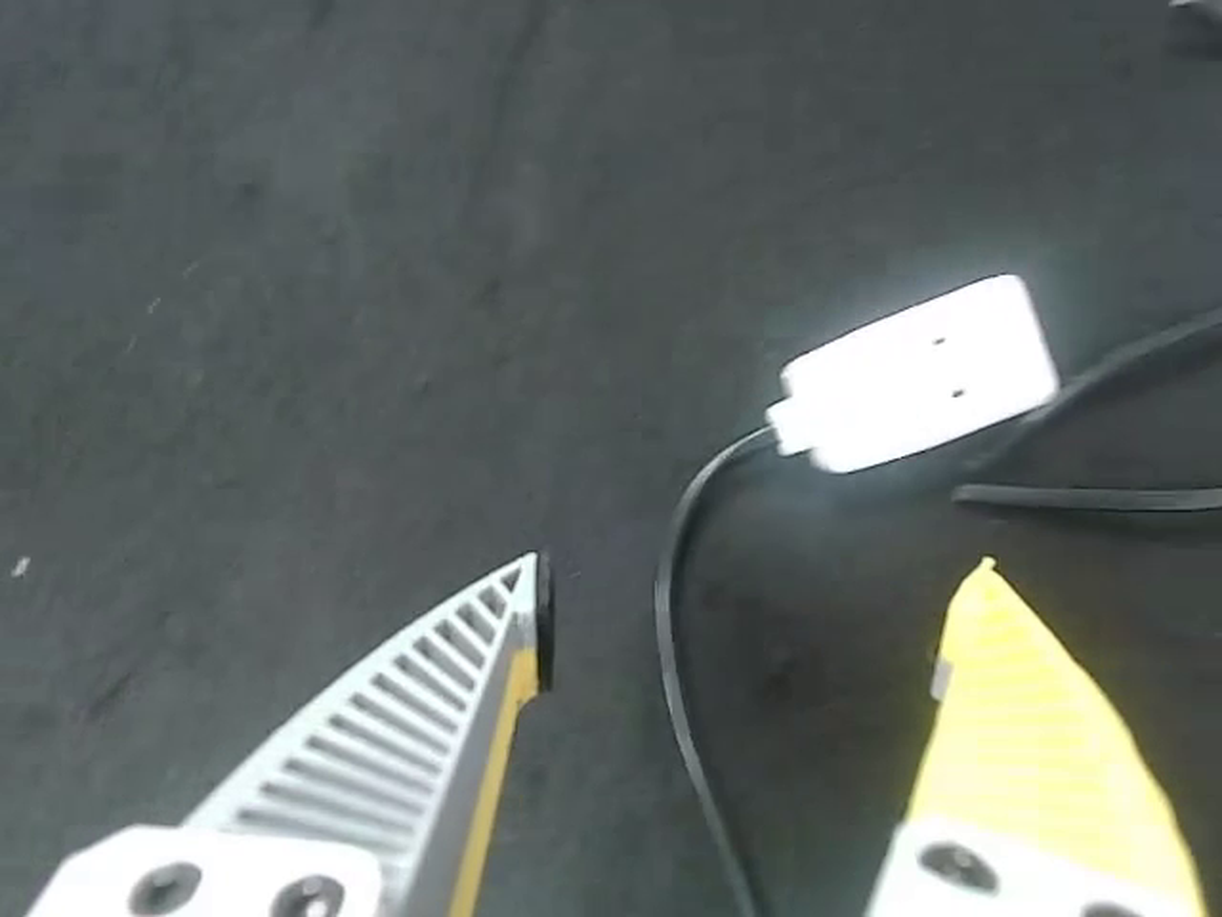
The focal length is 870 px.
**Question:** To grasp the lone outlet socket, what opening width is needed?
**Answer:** Close to 2.9 centimeters.

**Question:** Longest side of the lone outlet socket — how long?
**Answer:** I'd say 5.9 centimeters.

